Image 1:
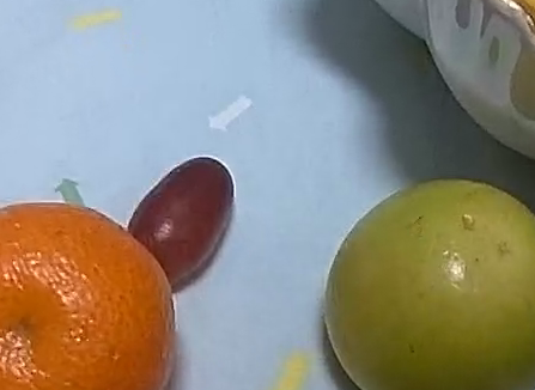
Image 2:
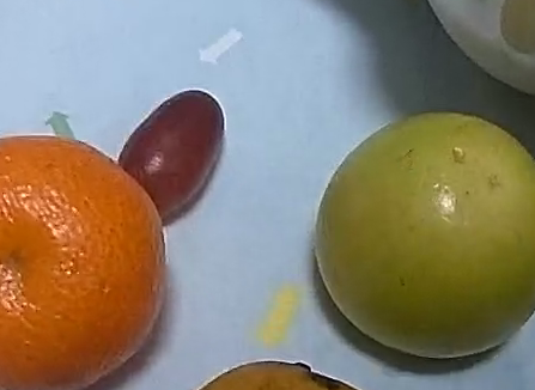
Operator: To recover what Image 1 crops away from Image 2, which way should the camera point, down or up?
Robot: down
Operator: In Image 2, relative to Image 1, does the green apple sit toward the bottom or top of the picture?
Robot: top
